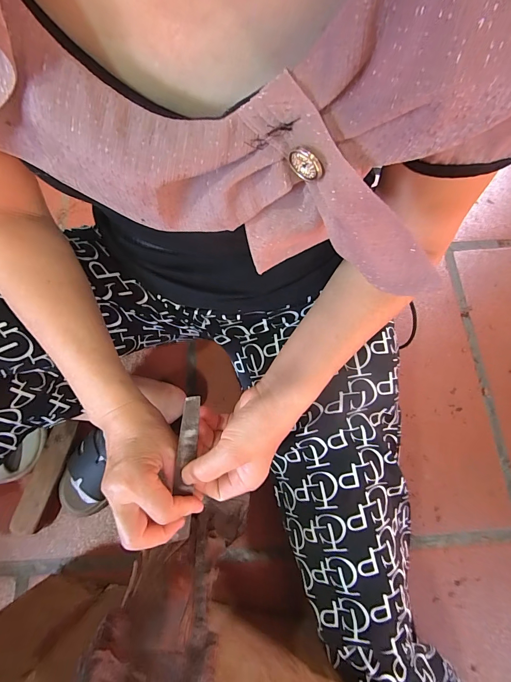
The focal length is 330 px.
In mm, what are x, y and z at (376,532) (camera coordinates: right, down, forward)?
(131, 208, 361)

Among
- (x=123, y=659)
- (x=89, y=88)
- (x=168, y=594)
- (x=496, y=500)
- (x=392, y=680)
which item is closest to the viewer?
(x=89, y=88)

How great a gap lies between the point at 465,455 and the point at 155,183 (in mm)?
619

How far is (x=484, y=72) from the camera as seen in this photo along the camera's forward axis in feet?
0.353

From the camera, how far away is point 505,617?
47.8 cm

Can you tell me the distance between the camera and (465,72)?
0.349ft

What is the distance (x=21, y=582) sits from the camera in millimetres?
503

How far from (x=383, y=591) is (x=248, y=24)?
18.33 inches

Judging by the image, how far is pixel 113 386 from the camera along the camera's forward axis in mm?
299

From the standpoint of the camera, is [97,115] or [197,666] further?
[197,666]

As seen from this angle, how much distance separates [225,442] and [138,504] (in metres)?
0.083

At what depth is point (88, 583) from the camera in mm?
484

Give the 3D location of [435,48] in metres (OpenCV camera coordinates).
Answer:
(0.057, -0.092, 0.105)

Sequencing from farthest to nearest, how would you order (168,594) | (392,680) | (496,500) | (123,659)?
(496,500) > (392,680) > (168,594) > (123,659)

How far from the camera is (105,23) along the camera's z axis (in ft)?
0.445

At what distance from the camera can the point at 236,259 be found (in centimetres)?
29.6

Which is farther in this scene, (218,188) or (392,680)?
(392,680)

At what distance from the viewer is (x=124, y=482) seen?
0.262 meters

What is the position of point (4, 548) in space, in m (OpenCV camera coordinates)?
(-0.383, 0.316, 0.506)

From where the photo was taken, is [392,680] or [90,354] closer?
[90,354]

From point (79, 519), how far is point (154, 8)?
0.613 metres

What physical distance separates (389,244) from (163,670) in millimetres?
367

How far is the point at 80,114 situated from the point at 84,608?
1.808 feet
